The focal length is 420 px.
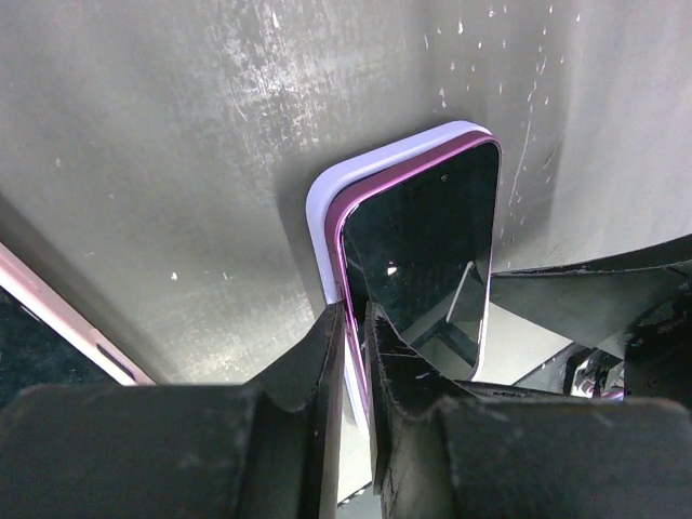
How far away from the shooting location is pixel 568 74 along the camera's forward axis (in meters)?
0.17

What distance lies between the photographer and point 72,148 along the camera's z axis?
0.328ft

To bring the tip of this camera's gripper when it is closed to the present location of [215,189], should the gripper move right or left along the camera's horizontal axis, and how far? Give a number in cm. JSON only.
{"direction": "left", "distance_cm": 4.0}

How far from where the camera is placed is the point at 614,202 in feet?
0.80

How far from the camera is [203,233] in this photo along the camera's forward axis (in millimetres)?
127

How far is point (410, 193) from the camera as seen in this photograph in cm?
13.3

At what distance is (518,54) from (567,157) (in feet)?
0.22

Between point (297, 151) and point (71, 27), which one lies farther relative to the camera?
point (297, 151)

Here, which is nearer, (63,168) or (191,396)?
(191,396)

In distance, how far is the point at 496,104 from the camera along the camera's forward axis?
16.2 cm

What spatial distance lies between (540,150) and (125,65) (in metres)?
0.16

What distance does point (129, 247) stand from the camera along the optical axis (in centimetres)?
11.8

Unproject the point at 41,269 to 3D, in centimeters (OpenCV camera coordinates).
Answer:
(-8.1, 0.2, 10.9)

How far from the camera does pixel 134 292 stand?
0.12m

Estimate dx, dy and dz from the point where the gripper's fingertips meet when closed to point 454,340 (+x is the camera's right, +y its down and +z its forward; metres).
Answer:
(0.047, 0.018, 0.049)

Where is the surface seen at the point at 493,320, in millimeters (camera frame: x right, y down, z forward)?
(81, 34, 240)

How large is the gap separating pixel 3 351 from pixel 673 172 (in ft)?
1.11

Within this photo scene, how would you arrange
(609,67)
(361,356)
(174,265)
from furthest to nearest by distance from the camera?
1. (609,67)
2. (361,356)
3. (174,265)

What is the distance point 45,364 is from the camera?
4.33 inches

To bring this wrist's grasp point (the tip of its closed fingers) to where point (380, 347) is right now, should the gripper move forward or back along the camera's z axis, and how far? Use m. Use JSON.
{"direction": "back", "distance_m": 0.047}

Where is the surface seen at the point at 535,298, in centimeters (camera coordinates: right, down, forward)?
(8.7, 1.8, 19.9)

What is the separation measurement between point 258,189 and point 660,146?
237 mm

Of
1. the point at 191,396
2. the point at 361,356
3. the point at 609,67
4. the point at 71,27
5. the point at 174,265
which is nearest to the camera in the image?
the point at 191,396

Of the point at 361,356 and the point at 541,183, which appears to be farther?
the point at 541,183

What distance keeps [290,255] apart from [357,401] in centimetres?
8.3

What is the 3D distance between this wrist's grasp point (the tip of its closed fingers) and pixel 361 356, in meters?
0.02
